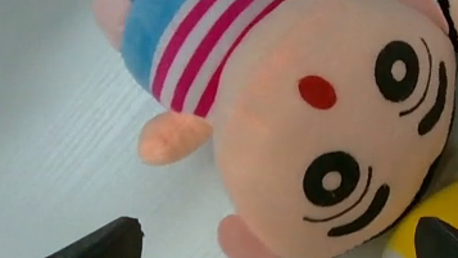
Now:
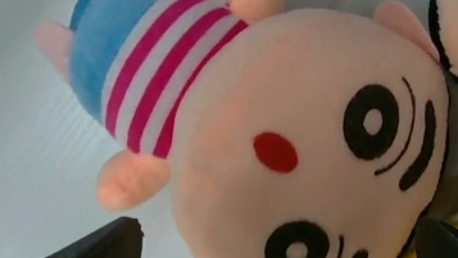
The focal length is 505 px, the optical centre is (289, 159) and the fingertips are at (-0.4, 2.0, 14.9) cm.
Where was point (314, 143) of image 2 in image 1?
[351, 84]
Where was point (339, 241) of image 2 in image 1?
[368, 173]
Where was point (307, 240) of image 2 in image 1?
[341, 169]
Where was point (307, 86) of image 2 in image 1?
[344, 38]
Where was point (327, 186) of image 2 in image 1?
[360, 121]
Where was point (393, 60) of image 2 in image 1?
[413, 25]
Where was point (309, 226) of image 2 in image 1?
[344, 156]
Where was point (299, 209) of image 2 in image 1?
[336, 141]
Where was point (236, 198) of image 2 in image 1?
[281, 132]
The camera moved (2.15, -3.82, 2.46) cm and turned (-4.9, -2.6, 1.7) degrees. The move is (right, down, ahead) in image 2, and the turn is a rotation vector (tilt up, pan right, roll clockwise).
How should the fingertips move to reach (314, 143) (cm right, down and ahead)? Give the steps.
Same point in image 1: (351, 84)
Lens distortion: small
Corrected for the turn = (351, 84) rotated by (4.9, 2.6, -1.7) degrees = (373, 36)
Parallax in y = 36 - 143 = -107 px
Pixels from centre = 36 - 159 = -123 px
Depth = (focal length * move down - pixels from centre * move ahead) / parallax = (505 * (-3.82) - (-123) * 2.46) / (-107) = (-1929.1 - (-302.58)) / (-107) = -1626.52 / (-107) = 15.2 cm
Right of the camera = (x - centre x) * depth / focal length = (314 - 289) * 15.2 / 505 = 0.8 cm
Down from the camera = (y - centre y) * depth / focal length = (143 - 159) * 15.2 / 505 = -0.5 cm
From the fingertips = (right, down, depth) - fingertips = (0.8, -0.5, 15.2) - (-0.4, 2.0, 14.9) = (1.2, -2.5, 0.3) cm
Is that point where the fingertips would close? no
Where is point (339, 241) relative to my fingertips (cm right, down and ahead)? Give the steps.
Same point in image 1: (368, 173)
Lens distortion: small
Corrected for the turn = (368, 173) rotated by (4.9, 2.6, -1.7) degrees = (392, 127)
Parallax in y = 127 - 241 = -114 px
Pixels from centre = 127 - 159 = -32 px
Depth = (focal length * move down - pixels from centre * move ahead) / parallax = (505 * (-3.82) - (-32) * 2.46) / (-114) = (-1929.1 - (-78.72)) / (-114) = -1850.38 / (-114) = 16.2 cm
Right of the camera = (x - centre x) * depth / focal length = (339 - 289) * 16.2 / 505 = 1.6 cm
Down from the camera = (y - centre y) * depth / focal length = (241 - 159) * 16.2 / 505 = 2.6 cm
From the fingertips = (right, down, depth) - fingertips = (1.6, 2.6, 16.2) - (-0.4, 2.0, 14.9) = (2.0, 0.6, 1.3) cm
Is that point where the fingertips would close? maybe
